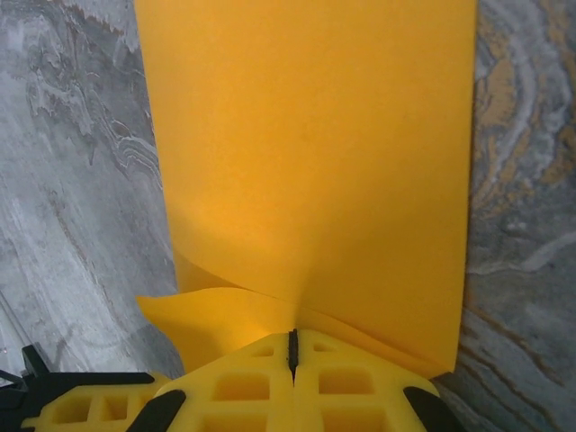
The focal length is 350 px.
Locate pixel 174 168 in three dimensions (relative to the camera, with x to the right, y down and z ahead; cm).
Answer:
(-3.9, -1.6, 11.8)

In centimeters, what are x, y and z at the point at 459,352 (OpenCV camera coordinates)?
(3.3, 2.6, 6.7)

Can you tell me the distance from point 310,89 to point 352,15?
16 millimetres

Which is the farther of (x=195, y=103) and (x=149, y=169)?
(x=149, y=169)

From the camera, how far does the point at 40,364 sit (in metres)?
0.386

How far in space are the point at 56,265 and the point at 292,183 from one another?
0.251 m

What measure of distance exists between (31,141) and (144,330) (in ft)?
0.532

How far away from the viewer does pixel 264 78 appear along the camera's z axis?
8.3 cm

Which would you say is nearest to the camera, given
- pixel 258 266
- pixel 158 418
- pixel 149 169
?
pixel 158 418

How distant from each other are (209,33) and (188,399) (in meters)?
0.085

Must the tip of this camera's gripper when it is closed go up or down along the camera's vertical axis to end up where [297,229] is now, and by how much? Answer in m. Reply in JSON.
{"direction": "up", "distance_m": 0.032}

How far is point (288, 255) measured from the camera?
0.297 feet

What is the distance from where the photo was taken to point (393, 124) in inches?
2.56

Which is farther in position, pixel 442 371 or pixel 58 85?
pixel 58 85

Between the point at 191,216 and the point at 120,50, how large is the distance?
0.071 meters

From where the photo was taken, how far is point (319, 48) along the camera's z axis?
0.071 m

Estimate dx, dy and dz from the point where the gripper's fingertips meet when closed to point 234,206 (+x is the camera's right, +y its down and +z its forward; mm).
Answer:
(-17, -38, 7)

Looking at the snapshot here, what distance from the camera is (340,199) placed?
76 millimetres

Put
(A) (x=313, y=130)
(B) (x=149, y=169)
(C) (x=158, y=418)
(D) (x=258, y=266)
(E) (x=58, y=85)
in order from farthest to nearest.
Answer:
1. (E) (x=58, y=85)
2. (B) (x=149, y=169)
3. (D) (x=258, y=266)
4. (A) (x=313, y=130)
5. (C) (x=158, y=418)

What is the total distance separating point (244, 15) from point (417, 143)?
51mm

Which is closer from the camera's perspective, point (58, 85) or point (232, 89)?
point (232, 89)

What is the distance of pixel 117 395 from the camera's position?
0.399 ft

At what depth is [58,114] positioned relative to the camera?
0.189 meters

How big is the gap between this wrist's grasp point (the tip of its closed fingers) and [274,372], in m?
0.025

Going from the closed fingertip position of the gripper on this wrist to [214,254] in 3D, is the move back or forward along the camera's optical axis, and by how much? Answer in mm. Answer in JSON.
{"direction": "forward", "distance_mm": 19}

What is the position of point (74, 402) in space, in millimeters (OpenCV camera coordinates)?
(-72, 62, 116)

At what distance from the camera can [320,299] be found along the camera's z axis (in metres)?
0.086
